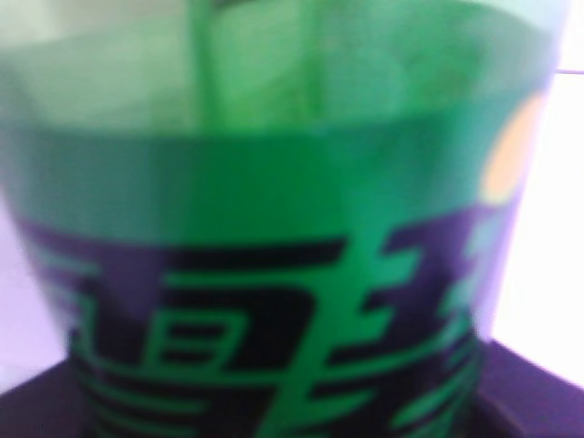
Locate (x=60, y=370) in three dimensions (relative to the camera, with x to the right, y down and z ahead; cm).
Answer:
(-3.7, 2.7, 7.2)

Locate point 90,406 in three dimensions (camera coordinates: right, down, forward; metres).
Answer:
(-0.028, 0.028, 0.061)

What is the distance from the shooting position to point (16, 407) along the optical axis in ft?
0.20

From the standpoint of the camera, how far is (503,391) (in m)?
0.06

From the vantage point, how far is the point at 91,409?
0.198 ft

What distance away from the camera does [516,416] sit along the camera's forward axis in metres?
0.06

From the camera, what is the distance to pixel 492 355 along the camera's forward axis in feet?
0.25

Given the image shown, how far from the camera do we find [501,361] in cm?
7.3

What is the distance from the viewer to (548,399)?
2.44 inches

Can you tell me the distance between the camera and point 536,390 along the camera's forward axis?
6.5 centimetres

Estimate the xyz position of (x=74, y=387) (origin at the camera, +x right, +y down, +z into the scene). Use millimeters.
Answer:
(-32, 27, 67)

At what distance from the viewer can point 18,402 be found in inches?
2.44

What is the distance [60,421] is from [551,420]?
62mm
